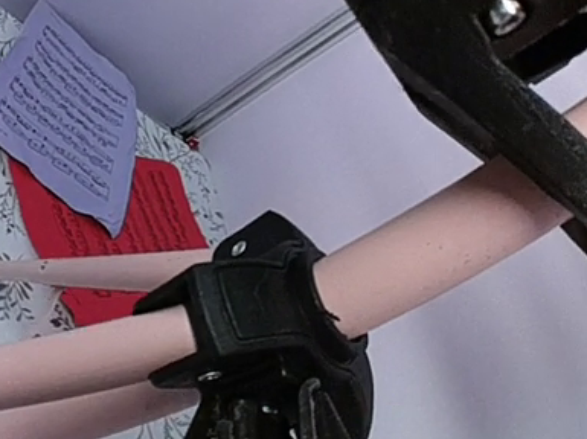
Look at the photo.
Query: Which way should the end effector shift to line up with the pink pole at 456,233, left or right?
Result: Right.
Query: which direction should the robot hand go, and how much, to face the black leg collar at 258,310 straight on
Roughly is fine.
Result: Left by 2 mm, up by 23 mm.
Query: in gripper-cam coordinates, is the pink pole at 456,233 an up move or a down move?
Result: Up.
